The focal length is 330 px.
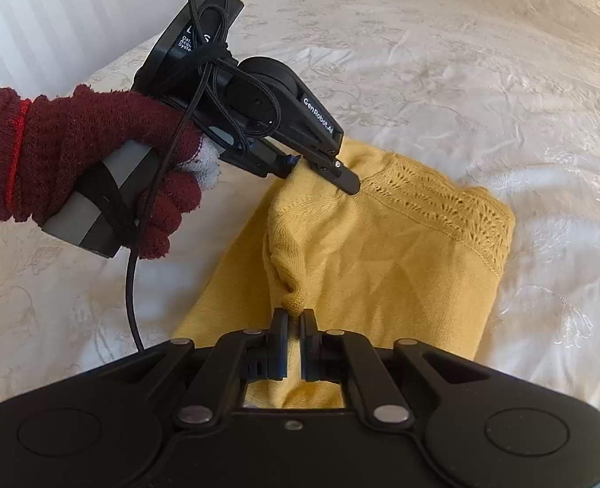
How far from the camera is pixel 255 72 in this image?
0.534 ft

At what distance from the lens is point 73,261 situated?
30.5 cm

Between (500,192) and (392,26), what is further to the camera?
(392,26)

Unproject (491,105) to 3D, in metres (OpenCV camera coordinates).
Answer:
(0.249, -0.178, 0.350)

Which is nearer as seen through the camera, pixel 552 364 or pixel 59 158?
pixel 59 158

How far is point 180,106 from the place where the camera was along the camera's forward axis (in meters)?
0.16

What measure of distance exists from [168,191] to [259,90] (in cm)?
7.4

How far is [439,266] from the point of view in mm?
212

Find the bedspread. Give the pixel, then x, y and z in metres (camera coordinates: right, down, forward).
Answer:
[469, 59], at (0.288, -0.310, 0.443)

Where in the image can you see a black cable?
(130,286)

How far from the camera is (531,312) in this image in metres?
0.20

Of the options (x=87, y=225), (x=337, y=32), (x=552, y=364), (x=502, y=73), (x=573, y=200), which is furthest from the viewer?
(x=337, y=32)

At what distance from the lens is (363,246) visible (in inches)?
9.47

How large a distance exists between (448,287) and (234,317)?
0.496 feet

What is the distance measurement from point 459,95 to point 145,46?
0.71m

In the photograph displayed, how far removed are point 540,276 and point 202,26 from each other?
29.9cm

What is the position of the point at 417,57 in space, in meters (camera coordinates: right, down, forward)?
(0.193, -0.305, 0.457)

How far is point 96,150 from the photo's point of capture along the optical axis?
0.14m

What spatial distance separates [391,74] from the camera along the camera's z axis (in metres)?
0.42

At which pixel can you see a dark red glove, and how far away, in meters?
(82, 157), 0.136 meters
